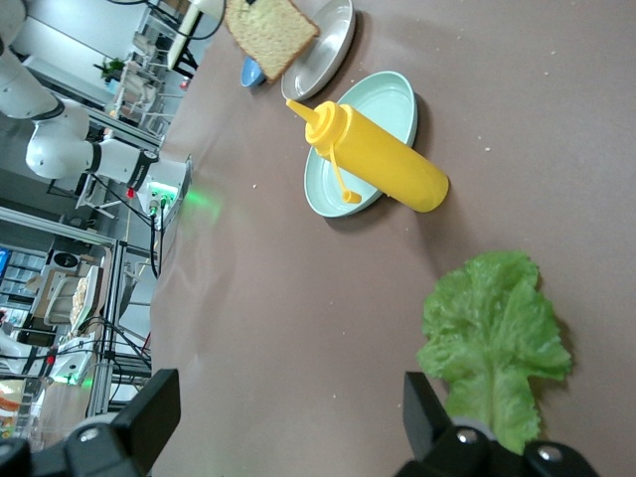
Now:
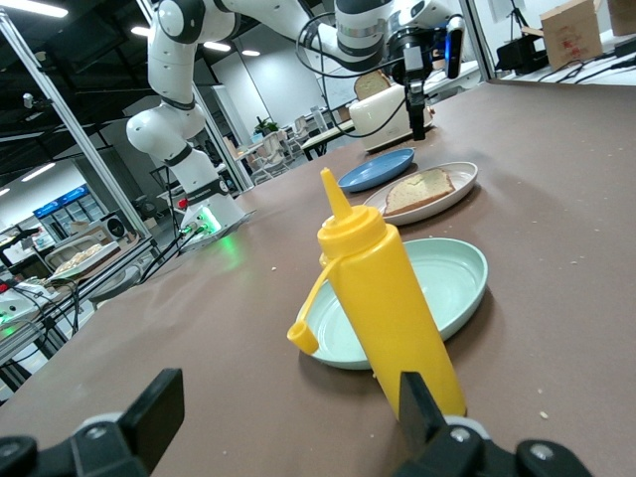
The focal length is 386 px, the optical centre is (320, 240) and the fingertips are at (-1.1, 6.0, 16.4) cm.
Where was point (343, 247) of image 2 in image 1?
[330, 138]
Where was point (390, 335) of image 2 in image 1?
[386, 166]
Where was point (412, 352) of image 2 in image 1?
[403, 168]
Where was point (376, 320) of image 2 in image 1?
[374, 164]
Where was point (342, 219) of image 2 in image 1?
[316, 122]
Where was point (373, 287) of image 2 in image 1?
[361, 147]
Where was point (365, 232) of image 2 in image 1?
[336, 120]
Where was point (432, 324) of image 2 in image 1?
[401, 143]
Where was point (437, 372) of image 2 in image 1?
[422, 169]
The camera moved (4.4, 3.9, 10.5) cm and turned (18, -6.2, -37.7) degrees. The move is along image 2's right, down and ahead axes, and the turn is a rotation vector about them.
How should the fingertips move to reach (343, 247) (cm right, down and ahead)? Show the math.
In image 1: (330, 138)
Lens distortion: small
Without the rotation = (330, 138) rotated by (-18, 6.2, 37.7) degrees = (390, 293)
Parallax in x = 390 - 343 = 47 px
Pixels from centre = 390 - 320 = 70 px
Depth = (focal length * move right - pixels from centre * move ahead) / parallax = (386 * 4.4 - 70 * 10.5) / 47 = (1698.4 - 735) / 47 = 963.4 / 47 = 20.5 cm
Right of the camera = (x - centre x) * depth / focal length = (343 - 320) * 20.5 / 386 = 1.2 cm
Down from the camera = (y - centre y) * depth / focal length = (247 - 240) * 20.5 / 386 = 0.4 cm
Offset = (right, down, depth) - fingertips = (1.2, 0.4, 20.5) - (-1.1, 6.0, 16.4) = (2.3, -5.6, 4.1) cm
Between the fingers? no
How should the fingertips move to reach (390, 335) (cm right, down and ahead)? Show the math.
In image 1: (386, 166)
Lens distortion: small
Without the rotation = (386, 166) rotated by (-18, 6.2, 37.7) degrees = (421, 351)
Parallax in x = 421 - 390 = 31 px
Pixels from centre = 421 - 320 = 101 px
Depth = (focal length * move right - pixels from centre * move ahead) / parallax = (386 * 4.4 - 101 * 10.5) / 31 = (1698.4 - 1060.5) / 31 = 637.9 / 31 = 20.6 cm
Right of the camera = (x - centre x) * depth / focal length = (390 - 320) * 20.6 / 386 = 3.7 cm
Down from the camera = (y - centre y) * depth / focal length = (335 - 240) * 20.6 / 386 = 5.1 cm
Offset = (right, down, depth) - fingertips = (3.7, 5.1, 20.6) - (-1.1, 6.0, 16.4) = (4.8, -0.9, 4.2) cm
Between the fingers? no
